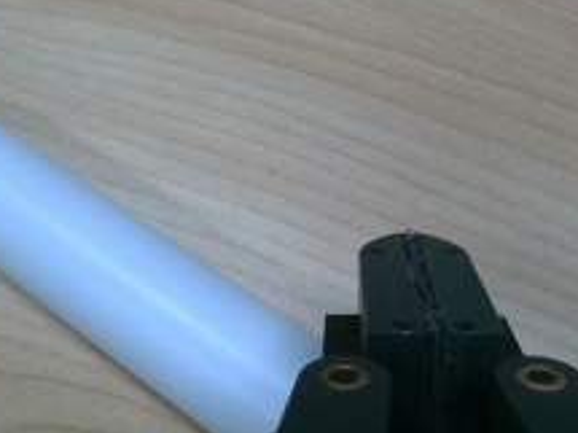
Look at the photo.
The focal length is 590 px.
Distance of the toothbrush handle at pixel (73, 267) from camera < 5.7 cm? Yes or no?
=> No.
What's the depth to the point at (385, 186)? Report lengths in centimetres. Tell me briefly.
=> Its depth is about 13.9 cm.
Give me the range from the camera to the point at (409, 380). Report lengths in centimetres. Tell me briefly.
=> Estimated at 7.6 cm.
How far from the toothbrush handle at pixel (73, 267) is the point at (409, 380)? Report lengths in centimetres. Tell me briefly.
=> Approximately 8.0 cm.
